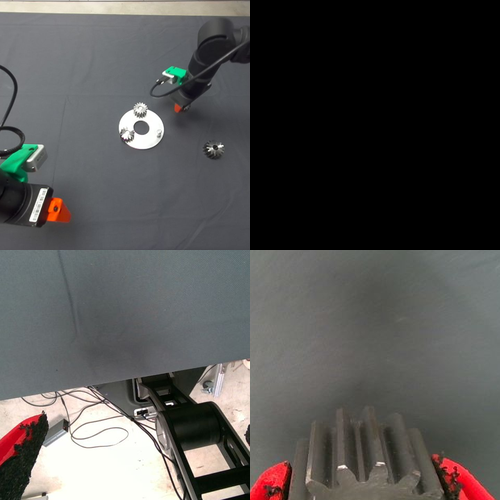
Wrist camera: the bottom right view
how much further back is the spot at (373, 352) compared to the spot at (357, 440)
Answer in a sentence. The gap is 2.5 inches.
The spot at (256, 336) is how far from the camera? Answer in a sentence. I'd say 5.1 inches.
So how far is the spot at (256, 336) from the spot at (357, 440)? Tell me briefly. Around 3.0 inches, point to point.
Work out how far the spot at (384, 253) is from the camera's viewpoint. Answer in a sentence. The depth is 5.1 inches.
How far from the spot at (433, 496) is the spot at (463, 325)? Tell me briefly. Straight line: 3.6 inches.
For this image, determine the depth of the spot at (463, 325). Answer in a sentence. I'd say 5.8 inches.
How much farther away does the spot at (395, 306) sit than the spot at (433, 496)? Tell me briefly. Roughly 2.4 inches.
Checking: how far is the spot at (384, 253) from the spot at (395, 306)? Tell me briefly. ~0.9 inches
